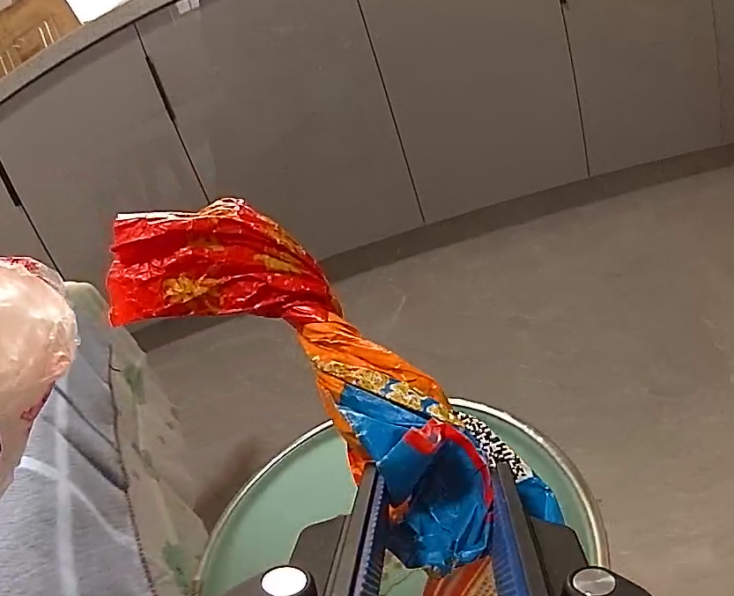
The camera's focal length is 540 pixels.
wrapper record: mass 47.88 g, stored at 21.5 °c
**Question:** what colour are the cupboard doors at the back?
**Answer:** plain grey

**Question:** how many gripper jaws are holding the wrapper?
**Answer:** there are two jaws holding it.

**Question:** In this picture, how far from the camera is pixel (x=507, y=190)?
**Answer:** Roughly 1187 millimetres from the viewpoint.

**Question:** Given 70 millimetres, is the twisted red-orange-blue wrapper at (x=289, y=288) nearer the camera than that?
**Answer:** No.

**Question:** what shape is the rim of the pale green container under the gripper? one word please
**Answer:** round

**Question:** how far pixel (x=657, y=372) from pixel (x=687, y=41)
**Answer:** About 814 millimetres.

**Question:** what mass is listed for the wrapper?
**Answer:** the wrapper's listed mass is 47.88 g.

